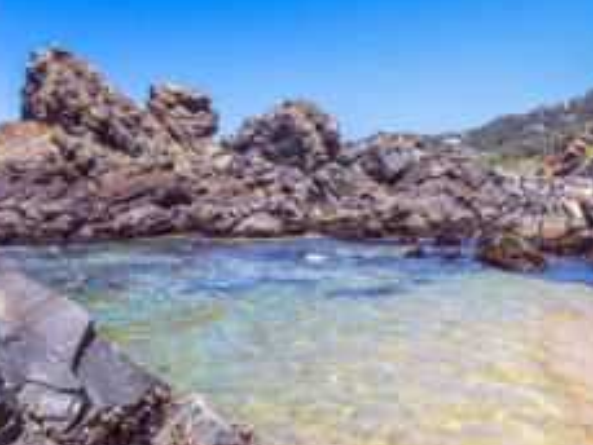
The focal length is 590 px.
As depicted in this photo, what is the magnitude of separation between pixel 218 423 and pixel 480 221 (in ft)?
138

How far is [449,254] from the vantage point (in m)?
29.8

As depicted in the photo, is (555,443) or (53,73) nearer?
(555,443)

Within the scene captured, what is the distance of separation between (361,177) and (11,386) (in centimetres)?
5349

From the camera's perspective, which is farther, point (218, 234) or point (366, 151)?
point (366, 151)

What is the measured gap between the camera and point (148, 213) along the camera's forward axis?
44483 millimetres

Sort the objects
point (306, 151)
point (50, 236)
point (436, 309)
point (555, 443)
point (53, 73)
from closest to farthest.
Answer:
point (555, 443)
point (436, 309)
point (50, 236)
point (53, 73)
point (306, 151)

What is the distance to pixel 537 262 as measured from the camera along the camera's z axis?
79.8 feet

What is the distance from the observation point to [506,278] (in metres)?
22.0

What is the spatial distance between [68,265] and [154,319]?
16007 millimetres

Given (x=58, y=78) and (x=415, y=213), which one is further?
(x=58, y=78)

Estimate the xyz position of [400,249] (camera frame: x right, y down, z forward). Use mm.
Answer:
(5992, 1619, 33982)

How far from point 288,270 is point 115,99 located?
4724 centimetres

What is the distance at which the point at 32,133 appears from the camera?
5621 centimetres

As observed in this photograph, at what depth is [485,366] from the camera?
35.4 feet

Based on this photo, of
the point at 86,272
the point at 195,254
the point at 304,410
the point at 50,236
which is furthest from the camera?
the point at 50,236

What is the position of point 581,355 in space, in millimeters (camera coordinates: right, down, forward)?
(5521, 2602, 11317)

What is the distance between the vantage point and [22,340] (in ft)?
19.8

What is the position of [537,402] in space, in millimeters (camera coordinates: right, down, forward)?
(3644, 2738, 8834)

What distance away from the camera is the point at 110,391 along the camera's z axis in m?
6.00

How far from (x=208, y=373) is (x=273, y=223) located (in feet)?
107

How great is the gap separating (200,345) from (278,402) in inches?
154

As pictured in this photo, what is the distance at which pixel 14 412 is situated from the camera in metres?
4.93
